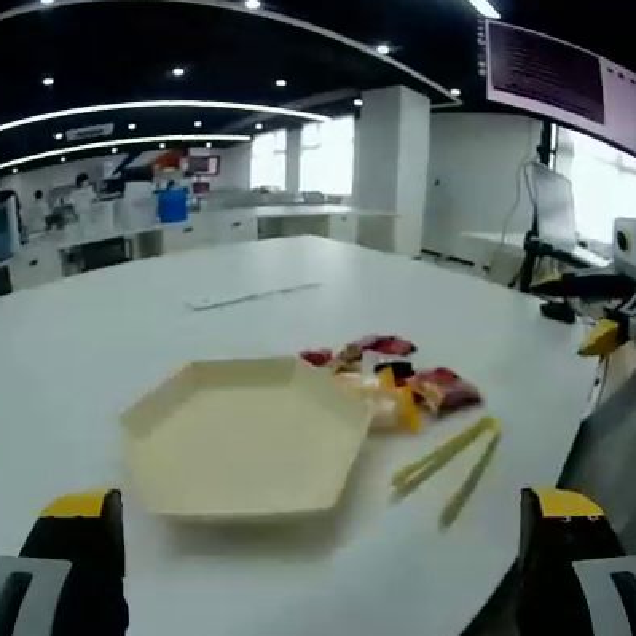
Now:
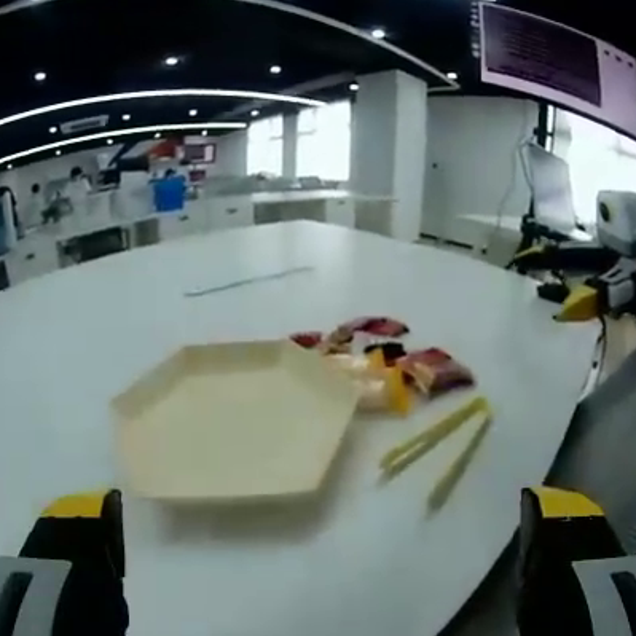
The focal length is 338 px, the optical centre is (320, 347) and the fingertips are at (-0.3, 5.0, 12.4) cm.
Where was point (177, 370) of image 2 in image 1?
[186, 386]
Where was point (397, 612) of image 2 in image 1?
[410, 626]
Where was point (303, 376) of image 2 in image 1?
[315, 395]
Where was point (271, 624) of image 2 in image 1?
out of view
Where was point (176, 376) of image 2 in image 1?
[185, 392]
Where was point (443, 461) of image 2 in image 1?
[454, 479]
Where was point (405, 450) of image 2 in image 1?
[417, 468]
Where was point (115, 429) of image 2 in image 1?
[123, 444]
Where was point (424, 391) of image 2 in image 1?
[434, 410]
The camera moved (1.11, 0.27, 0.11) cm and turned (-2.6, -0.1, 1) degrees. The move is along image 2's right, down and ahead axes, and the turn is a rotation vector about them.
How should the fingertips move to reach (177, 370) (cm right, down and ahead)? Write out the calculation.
In image 1: (186, 386)
Lens distortion: too large to triangulate
Depth by eye ~ 32.4 cm
Right of the camera ~ -14.7 cm
Down from the camera ~ 2.3 cm
From the fingertips = (right, down, depth) - fingertips = (-14.7, 2.3, 32.4) - (-0.3, 5.0, 12.4) = (-14.4, -2.7, 20.0) cm
Would closing now pinch that exact spot? no
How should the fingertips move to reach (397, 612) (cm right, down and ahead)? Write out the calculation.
In image 1: (410, 626)
Lens distortion: too large to triangulate
Depth by eye ~ 14.4 cm
Right of the camera ~ 4.3 cm
Down from the camera ~ 15.0 cm
From the fingertips = (right, down, depth) - fingertips = (4.3, 15.0, 14.4) - (-0.3, 5.0, 12.4) = (4.6, 10.0, 2.0) cm
Would closing now pinch that exact spot? no
